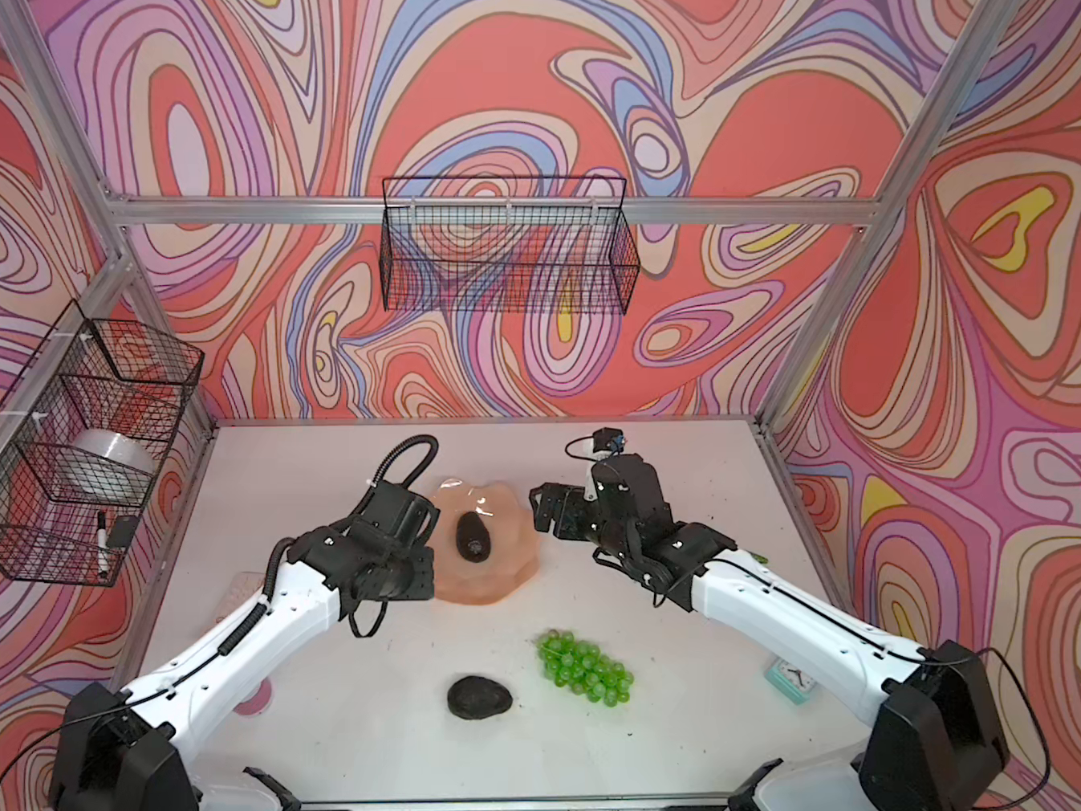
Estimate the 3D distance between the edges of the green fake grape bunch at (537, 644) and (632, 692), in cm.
14.9
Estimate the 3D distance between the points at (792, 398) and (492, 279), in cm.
67.6
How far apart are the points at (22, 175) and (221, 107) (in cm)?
27.2
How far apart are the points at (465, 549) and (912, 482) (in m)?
0.69
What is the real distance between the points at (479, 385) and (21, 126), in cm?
80.6
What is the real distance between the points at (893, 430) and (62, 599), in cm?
126.3
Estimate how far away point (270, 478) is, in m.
1.36
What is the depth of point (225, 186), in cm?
90.7
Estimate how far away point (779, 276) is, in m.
1.04
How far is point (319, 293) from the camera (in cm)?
105.3
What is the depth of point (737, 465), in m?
1.19
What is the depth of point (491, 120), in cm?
85.4
